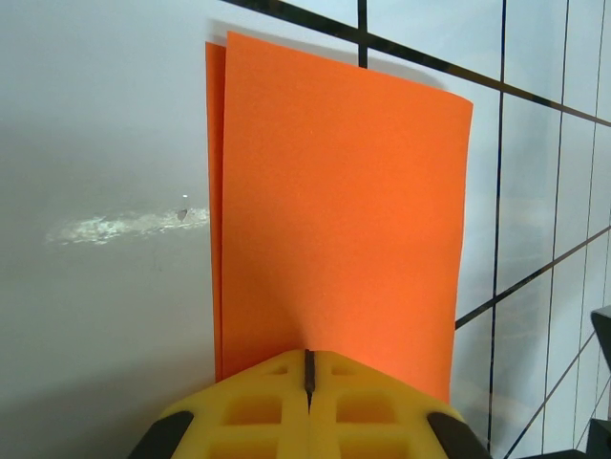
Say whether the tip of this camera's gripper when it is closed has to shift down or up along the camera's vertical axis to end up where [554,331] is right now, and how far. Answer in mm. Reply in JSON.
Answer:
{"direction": "down", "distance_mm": 37}

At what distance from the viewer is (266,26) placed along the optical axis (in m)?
0.081

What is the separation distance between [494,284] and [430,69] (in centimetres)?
10.9

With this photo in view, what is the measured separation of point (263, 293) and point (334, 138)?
43 millimetres

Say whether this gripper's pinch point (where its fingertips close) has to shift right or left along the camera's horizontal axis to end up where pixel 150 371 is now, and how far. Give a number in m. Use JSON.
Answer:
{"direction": "left", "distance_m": 0.030}

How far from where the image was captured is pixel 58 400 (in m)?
0.060

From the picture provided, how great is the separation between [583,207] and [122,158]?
1.137 feet

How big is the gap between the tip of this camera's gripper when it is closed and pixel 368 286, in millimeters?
31

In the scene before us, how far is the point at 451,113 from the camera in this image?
5.35 inches

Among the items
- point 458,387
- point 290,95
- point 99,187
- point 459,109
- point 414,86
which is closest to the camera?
point 99,187

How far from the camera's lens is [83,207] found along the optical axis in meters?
0.060

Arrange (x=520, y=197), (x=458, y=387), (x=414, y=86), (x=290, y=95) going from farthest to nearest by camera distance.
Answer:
(x=520, y=197) > (x=458, y=387) > (x=414, y=86) > (x=290, y=95)

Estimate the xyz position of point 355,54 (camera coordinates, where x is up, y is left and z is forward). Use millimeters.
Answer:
(48, -14, 101)

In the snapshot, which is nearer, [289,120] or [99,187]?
[99,187]

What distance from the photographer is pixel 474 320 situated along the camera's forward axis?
0.557ft

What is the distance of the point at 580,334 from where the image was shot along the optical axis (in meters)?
0.330

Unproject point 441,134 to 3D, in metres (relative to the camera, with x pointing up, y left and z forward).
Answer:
(0.034, -0.049, 0.132)

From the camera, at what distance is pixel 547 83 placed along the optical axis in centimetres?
21.3

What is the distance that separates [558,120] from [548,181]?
0.130ft

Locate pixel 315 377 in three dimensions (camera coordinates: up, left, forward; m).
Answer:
(-0.029, -0.002, 0.076)

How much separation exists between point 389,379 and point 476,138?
0.390 ft

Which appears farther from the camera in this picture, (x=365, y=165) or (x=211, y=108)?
(x=365, y=165)

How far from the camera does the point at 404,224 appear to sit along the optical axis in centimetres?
12.2

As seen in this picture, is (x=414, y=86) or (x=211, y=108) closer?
(x=211, y=108)

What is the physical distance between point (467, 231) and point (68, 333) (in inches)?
5.68

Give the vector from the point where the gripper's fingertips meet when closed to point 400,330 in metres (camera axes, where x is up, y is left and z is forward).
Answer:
(0.001, -0.031, 0.032)

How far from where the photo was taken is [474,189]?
0.158 m
